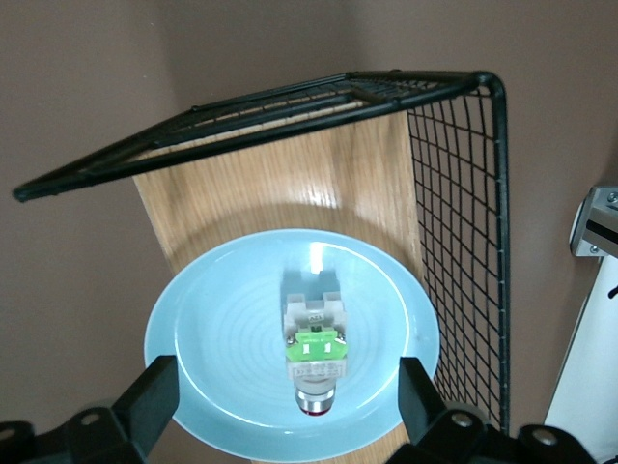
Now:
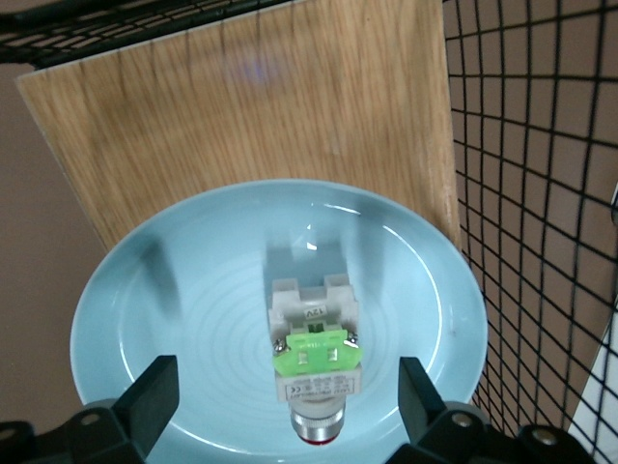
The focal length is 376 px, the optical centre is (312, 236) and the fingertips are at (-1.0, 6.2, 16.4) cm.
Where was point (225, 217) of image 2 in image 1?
[256, 251]
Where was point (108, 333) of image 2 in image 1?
[168, 330]
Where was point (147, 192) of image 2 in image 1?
[204, 232]
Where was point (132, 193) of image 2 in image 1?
[194, 231]
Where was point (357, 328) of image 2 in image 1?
[345, 330]
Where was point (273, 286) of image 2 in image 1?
[287, 298]
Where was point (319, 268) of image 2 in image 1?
[320, 287]
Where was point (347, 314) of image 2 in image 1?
[338, 320]
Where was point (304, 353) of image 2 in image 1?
[307, 346]
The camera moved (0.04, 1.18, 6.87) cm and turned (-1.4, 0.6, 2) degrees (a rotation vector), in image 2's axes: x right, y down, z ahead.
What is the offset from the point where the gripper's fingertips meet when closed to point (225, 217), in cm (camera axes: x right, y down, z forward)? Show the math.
Same point in image 1: (256, 251)
Lens distortion: small
Corrected for the turn = (256, 251) rotated by (1.4, -0.6, -2) degrees = (252, 244)
Parallax in x = 252 - 225 = 27 px
Pixels from centre = 252 - 312 = -60 px
Depth = (focal length × move right - pixels from centre × move ahead) / parallax = (376 × 0.04 - (-60) × 6.87) / 27 = (15.04 - (-412.2)) / 27 = 427.24 / 27 = 15.8 cm
Right of the camera = (x - centre x) × depth / focal length = (225 - 312) × 15.8 / 376 = -3.7 cm
Down from the camera = (y - centre y) × depth / focal length = (217 - 236) × 15.8 / 376 = -0.8 cm
From the fingertips = (right, down, depth) - fingertips = (-3.7, -0.8, 15.8) - (-1.0, 6.2, 16.4) = (-2.7, -7.0, -0.6) cm
Would closing now pinch that exact spot? no
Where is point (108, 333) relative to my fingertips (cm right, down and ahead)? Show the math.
Same point in image 1: (168, 330)
Lens distortion: small
Corrected for the turn = (168, 330) rotated by (1.4, -0.6, -2) degrees = (168, 326)
Parallax in x = 168 - 108 = 60 px
Pixels from centre = 168 - 312 = -144 px
Depth = (focal length × move right - pixels from centre × move ahead) / parallax = (376 × 0.04 - (-144) × 6.87) / 60 = (15.04 - (-989.28)) / 60 = 1004.32 / 60 = 16.7 cm
Right of the camera = (x - centre x) × depth / focal length = (108 - 312) × 16.7 / 376 = -9.1 cm
Down from the camera = (y - centre y) × depth / focal length = (333 - 236) × 16.7 / 376 = 4.3 cm
From the fingertips = (right, down, depth) - fingertips = (-9.1, 4.3, 16.7) - (-1.0, 6.2, 16.4) = (-8.1, -1.9, 0.3) cm
Would closing now pinch that exact spot? no
